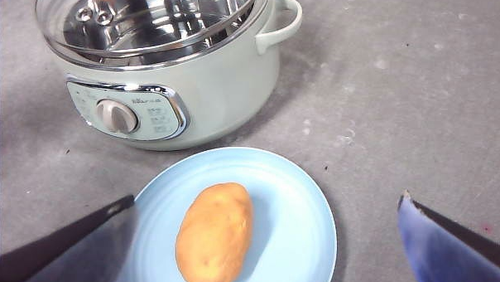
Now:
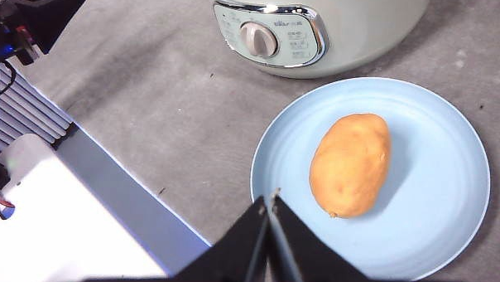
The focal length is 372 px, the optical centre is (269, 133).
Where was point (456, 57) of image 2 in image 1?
[303, 126]
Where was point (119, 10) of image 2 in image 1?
out of view
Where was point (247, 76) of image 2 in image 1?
[109, 151]
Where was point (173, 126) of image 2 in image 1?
[20, 212]
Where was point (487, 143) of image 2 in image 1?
[333, 199]
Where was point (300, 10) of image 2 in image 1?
[158, 89]
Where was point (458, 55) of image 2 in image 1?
[304, 124]
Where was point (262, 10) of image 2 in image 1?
[118, 88]
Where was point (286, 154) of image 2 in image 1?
[153, 231]
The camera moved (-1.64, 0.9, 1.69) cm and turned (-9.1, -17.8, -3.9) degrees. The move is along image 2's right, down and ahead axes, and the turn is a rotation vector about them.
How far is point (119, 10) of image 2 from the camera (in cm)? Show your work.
Same point in image 1: out of view, so can't triangulate
Depth ≈ 62.0 cm
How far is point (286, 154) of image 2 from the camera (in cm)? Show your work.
Same point in image 1: (153, 231)
Lens distortion: small
Without the rotation = (153, 231) rotated by (9.1, 17.8, 3.9) degrees = (270, 163)
Disparity in x = 270 - 286 = -16 px
Pixels from centre = 270 - 269 = 1 px
Depth = (focal length · move right - pixels from centre · move ahead) / disparity = (372 · (-1.64) - 1 · 1.69) / (-16) = (-610.08 - 1.69) / (-16) = -611.77 / (-16) = 38.2 cm
